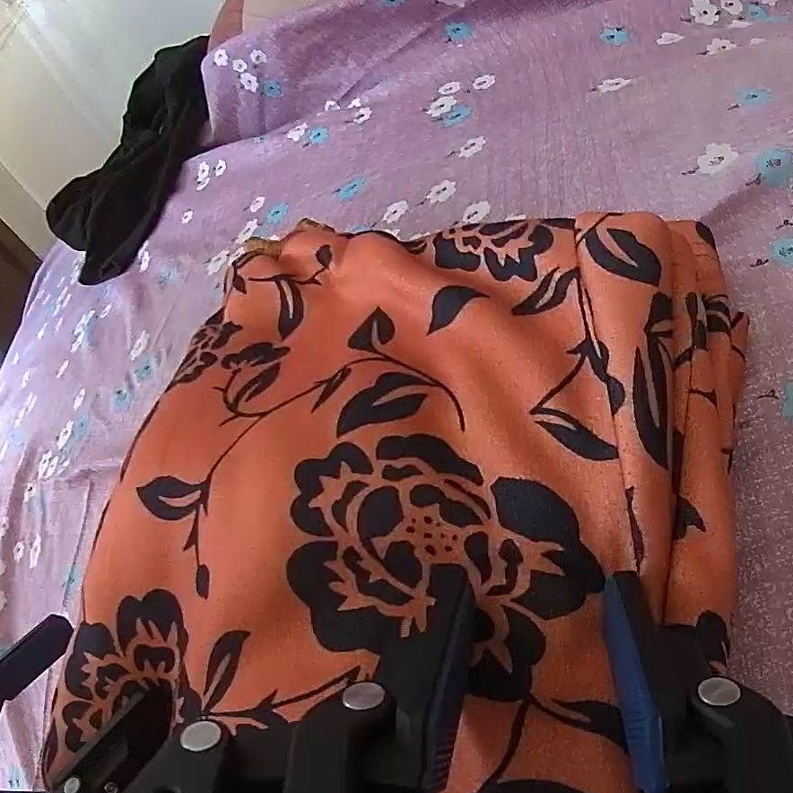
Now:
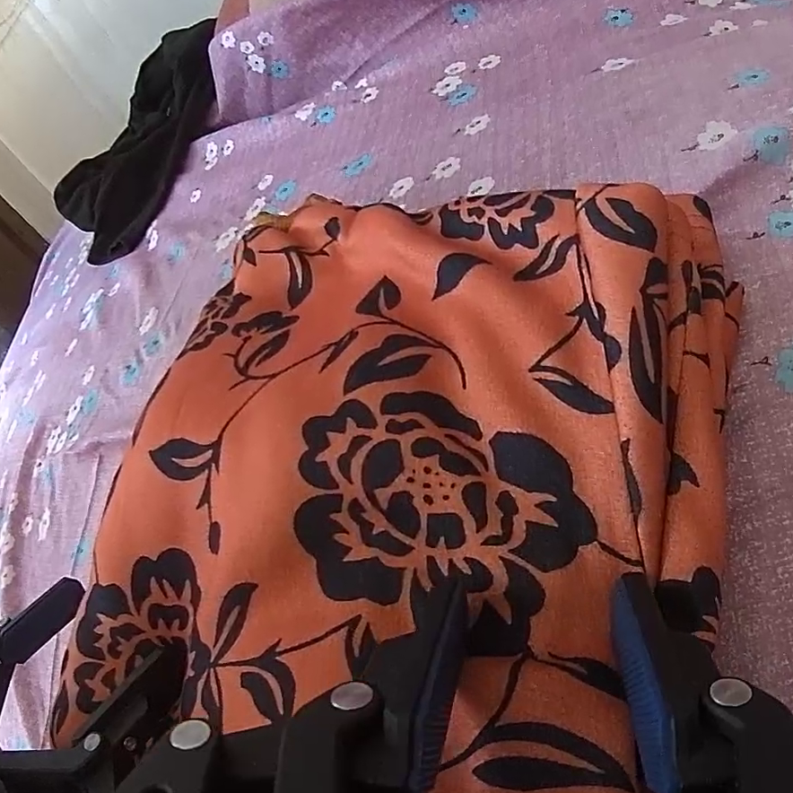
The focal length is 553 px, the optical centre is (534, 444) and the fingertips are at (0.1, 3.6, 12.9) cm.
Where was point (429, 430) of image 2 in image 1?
[428, 476]
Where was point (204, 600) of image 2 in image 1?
[193, 645]
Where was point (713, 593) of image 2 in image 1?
[720, 637]
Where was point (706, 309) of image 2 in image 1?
[712, 344]
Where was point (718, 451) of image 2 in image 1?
[725, 491]
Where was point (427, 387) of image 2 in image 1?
[424, 429]
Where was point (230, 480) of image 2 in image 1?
[220, 522]
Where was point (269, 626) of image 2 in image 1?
[263, 676]
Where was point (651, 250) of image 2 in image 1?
[655, 284]
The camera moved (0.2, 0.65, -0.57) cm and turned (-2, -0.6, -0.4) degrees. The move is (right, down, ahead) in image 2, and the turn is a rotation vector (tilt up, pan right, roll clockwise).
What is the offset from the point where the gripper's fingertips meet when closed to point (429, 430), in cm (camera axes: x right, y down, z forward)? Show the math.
Match in image 1: (428, 476)
Lens distortion: small
With the camera's turn undone = (428, 476) rotated by (2, 0.6, 0.4) degrees = (434, 456)
Shift in y = 456 − 430 = 26 px
Pixels from centre = 456 − 444 = 12 px
Depth = (focal length × move down − pixels from centre × move ahead) / shift = (553 × 0.65 − 12 × (-0.57)) / 26 = (359.45 − (-6.84)) / 26 = 366.29 / 26 = 14.1 cm
Right of the camera = (x − centre x) × depth / focal length = (429 − 534) × 14.1 / 553 = -2.7 cm
Down from the camera = (y − centre y) × depth / focal length = (430 − 444) × 14.1 / 553 = -0.4 cm
From the fingertips = (right, down, depth) − fingertips = (-2.7, -0.4, 14.1) − (0.1, 3.6, 12.9) = (-2.8, -4.0, 1.2) cm
Would closing now pinch that exact spot? no
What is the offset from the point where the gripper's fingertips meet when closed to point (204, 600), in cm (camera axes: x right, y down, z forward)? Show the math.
Match in image 1: (193, 645)
Lens distortion: too large to triangulate
Depth ≈ 13.5 cm
Right of the camera ≈ -9.6 cm
Down from the camera ≈ 4.5 cm
From the fingertips = (right, down, depth) − fingertips = (-9.6, 4.5, 13.5) − (0.1, 3.6, 12.9) = (-9.7, 0.9, 0.6) cm
Would closing now pinch that exact spot? no
